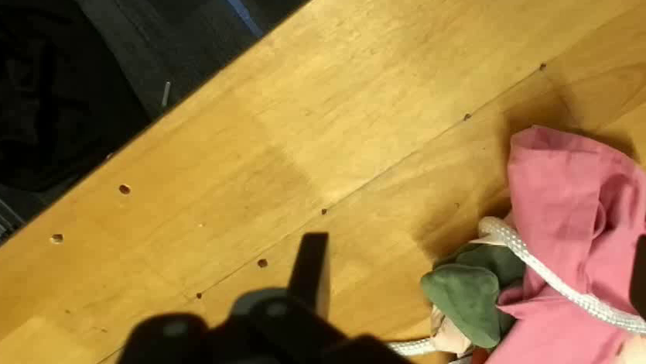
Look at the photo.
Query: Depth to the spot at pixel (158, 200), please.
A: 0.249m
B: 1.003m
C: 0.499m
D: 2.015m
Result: C
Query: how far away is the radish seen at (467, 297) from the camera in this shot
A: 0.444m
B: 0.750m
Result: A
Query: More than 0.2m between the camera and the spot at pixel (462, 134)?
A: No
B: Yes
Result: B
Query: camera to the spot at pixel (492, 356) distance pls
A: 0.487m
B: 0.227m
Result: A
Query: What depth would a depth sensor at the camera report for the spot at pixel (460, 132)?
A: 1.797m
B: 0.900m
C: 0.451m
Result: C
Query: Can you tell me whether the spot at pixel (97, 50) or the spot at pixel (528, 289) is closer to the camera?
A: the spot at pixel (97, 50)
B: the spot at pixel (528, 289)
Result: B
